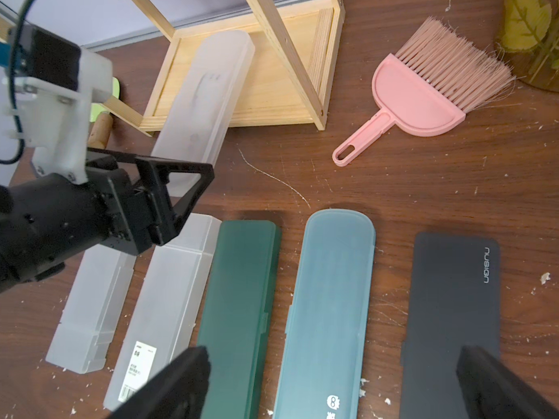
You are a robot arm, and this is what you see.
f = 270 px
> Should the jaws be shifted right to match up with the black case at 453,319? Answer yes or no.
yes
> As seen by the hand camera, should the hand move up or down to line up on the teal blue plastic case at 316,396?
down
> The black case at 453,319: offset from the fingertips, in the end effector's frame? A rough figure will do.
right by 11 cm, down by 9 cm, forward by 10 cm
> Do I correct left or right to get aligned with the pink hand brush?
right
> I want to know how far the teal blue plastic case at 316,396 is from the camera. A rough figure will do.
around 24 cm
